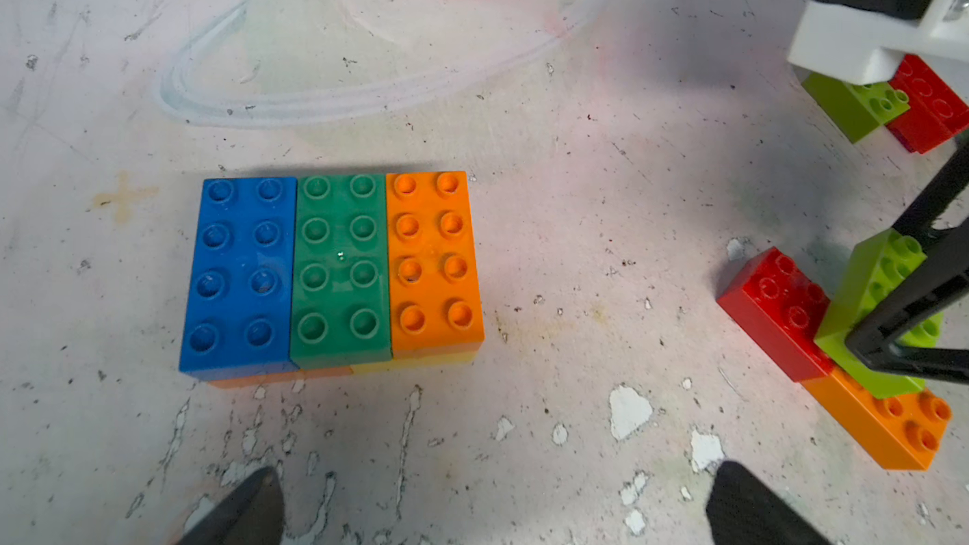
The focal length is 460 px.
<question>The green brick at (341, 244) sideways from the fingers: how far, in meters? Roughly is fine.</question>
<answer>0.06 m left</answer>
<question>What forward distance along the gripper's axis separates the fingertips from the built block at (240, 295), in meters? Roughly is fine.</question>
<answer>about 0.06 m</answer>
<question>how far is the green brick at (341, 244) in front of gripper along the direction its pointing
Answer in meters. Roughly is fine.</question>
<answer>about 0.08 m</answer>
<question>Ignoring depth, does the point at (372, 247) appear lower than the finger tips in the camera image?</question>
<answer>no</answer>
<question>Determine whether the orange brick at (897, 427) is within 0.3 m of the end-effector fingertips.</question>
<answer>yes</answer>
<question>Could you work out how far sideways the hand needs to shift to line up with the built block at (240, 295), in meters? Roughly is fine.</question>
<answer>0.09 m left</answer>
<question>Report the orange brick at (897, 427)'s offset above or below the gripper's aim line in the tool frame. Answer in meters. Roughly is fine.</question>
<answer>0.07 m down</answer>
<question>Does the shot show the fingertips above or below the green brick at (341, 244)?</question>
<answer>below</answer>
